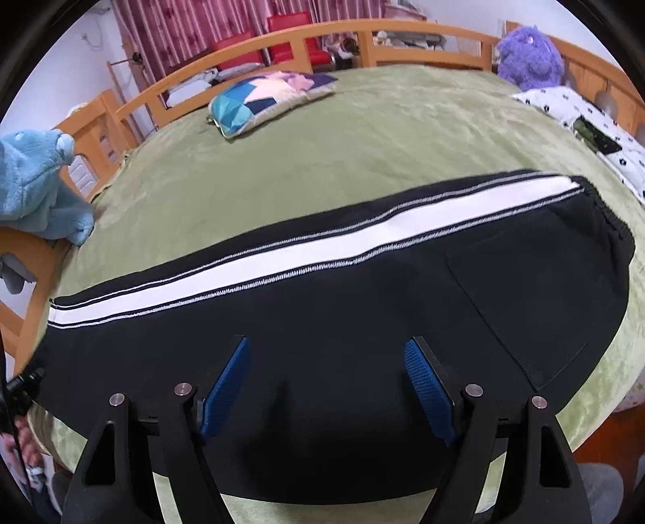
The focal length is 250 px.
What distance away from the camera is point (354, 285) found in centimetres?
20.8

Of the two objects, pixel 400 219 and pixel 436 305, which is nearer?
pixel 436 305

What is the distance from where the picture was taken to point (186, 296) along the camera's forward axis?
233 mm

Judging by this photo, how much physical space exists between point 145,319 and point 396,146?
17.44 inches

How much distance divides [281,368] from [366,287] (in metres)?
0.093

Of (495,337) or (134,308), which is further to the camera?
(134,308)

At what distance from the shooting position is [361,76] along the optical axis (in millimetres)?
686

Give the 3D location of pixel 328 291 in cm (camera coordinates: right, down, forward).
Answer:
(0.1, 1.4, 20.9)

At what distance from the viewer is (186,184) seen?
1.395 ft

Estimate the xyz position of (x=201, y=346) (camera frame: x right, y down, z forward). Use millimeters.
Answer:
(-116, 66, 202)

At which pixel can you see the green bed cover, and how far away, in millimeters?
(363, 141), 388 millimeters

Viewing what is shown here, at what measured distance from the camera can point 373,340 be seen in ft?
0.575

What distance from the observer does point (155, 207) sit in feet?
1.327

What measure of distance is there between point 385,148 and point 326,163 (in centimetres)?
10.1

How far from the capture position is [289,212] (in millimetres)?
304

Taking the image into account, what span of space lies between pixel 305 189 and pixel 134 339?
0.296 meters

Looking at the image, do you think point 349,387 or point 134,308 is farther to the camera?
point 134,308

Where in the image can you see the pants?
(323, 315)

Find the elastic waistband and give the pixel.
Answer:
(609, 216)

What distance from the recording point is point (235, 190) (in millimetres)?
362

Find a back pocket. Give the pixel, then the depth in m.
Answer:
(524,306), 0.156 m
